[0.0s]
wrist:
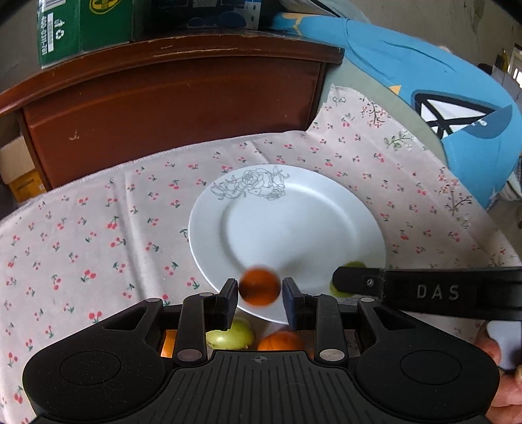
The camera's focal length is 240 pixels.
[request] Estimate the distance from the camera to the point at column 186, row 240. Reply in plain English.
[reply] In camera coordinates, the point at column 186, row 240 has a depth of 23.2 cm.
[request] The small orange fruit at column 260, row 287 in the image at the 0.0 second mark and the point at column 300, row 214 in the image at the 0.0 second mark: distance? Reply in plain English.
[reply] The 3D distance between the small orange fruit at column 260, row 287 in the image at the 0.0 second mark and the point at column 300, row 214 in the image at the 0.0 second mark comes to 14.3 cm.
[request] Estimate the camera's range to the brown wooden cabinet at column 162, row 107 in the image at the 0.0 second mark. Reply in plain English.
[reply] From the lens, the brown wooden cabinet at column 162, row 107 in the image at the 0.0 second mark is about 26.6 cm away.
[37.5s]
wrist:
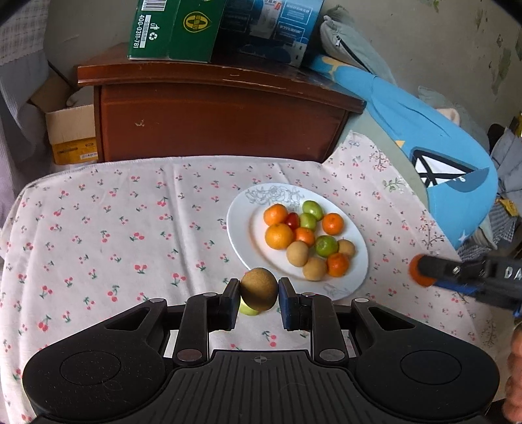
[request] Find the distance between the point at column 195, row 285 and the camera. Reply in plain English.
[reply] The point at column 195, row 285 is at a depth of 24.4 cm.
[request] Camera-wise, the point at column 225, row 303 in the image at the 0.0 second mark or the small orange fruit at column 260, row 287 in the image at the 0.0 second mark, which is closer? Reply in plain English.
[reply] Of the point at column 225, row 303 in the image at the 0.0 second mark and the small orange fruit at column 260, row 287 in the image at the 0.0 second mark, nearest the camera position is the point at column 225, row 303 in the image at the 0.0 second mark.
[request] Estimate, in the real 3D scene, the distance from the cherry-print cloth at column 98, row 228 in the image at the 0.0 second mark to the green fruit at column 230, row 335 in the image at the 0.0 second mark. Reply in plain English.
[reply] The vector from the cherry-print cloth at column 98, row 228 in the image at the 0.0 second mark to the green fruit at column 230, row 335 in the image at the 0.0 second mark has a length of 18.8 cm.
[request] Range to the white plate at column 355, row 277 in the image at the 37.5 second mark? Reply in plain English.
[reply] The range from the camera to the white plate at column 355, row 277 in the image at the 37.5 second mark is 29.5 cm.
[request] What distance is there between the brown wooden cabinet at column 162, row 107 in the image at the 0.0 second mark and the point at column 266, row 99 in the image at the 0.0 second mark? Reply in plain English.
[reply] distance from the brown wooden cabinet at column 162, row 107 in the image at the 0.0 second mark to the point at column 266, row 99 in the image at the 0.0 second mark is roughly 15.5 cm
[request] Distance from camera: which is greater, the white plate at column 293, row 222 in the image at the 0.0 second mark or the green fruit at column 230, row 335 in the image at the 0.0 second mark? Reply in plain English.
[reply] Of the white plate at column 293, row 222 in the image at the 0.0 second mark and the green fruit at column 230, row 335 in the image at the 0.0 second mark, the camera is farther from the white plate.
